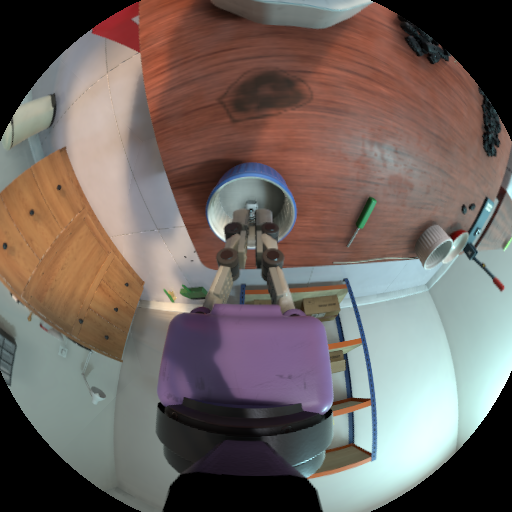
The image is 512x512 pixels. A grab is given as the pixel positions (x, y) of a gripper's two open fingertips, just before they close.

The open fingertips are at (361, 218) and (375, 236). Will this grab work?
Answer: No

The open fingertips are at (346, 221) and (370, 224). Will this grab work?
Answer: Yes

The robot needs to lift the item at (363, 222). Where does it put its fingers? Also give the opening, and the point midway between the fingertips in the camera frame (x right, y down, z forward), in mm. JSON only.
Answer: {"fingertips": [[350, 218], [370, 221]], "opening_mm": 39, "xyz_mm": [151, -52, 207]}

